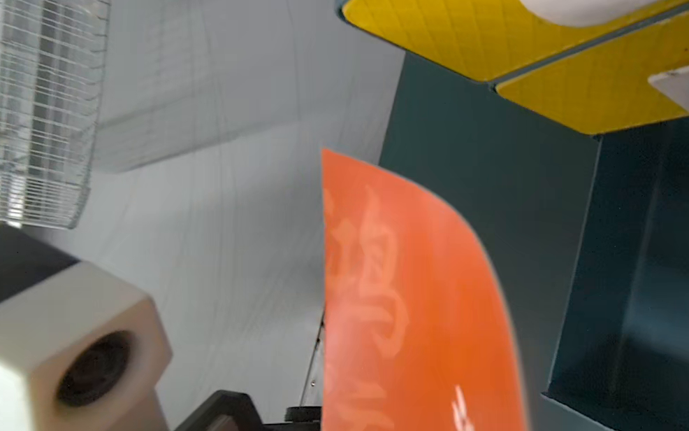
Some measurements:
Would pixel <599, 318> be farther from the viewpoint than pixel <601, 64>? Write 1 for yes and 0 for no.
1

Would pixel <336, 299> be farther from the viewpoint than pixel <95, 208>? Write 1 for yes and 0 for no.
0

Would pixel <565, 43> be farther from the viewpoint than pixel <664, 25>? Write 1 for yes and 0 for no.
1

Work out how far pixel <291, 140> is from the camera's viewpoint.
Roughly 732 mm from the viewpoint.

What's the distance between pixel <336, 299> and pixel <565, 43>?
roughly 126 mm

how far apart pixel <664, 25> and pixel <291, 140>
It comes to 617 mm.

